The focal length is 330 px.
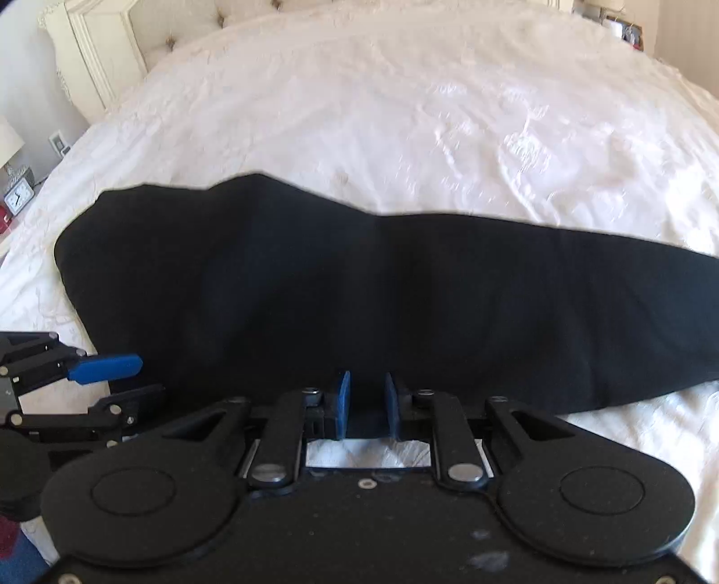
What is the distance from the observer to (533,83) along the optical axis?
378 mm

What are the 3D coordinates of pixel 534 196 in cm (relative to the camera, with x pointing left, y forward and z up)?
(-13.5, 24.2, 8.0)

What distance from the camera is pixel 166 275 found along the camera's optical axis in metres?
0.209

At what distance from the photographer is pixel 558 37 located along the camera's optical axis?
0.521 metres

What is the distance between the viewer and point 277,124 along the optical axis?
357 millimetres

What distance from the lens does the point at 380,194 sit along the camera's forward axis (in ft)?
0.861

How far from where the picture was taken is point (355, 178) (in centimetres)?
27.5

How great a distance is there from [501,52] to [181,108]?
59.9 centimetres

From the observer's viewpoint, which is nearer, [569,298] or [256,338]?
[569,298]

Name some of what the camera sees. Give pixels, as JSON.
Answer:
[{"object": "small white clock", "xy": [19, 198]}]

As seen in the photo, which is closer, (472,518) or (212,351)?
(472,518)

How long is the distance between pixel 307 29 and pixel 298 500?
0.745 meters

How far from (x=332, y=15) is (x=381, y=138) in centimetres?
51.2

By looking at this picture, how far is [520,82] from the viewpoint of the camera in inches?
14.99

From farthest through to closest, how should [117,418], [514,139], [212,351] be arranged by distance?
[514,139] → [212,351] → [117,418]

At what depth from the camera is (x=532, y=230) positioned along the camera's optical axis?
0.185 meters

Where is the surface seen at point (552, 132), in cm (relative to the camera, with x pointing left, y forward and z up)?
(-19.7, 29.1, 17.4)

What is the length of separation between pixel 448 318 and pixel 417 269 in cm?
3.3
